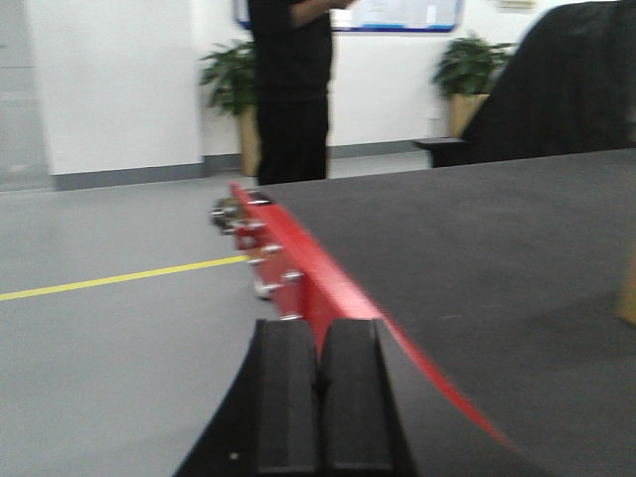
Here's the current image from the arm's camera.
Question: Tell me which of the surface at (223, 302) and the surface at (611, 133) sits nearer to the lens.
Answer: The surface at (611, 133)

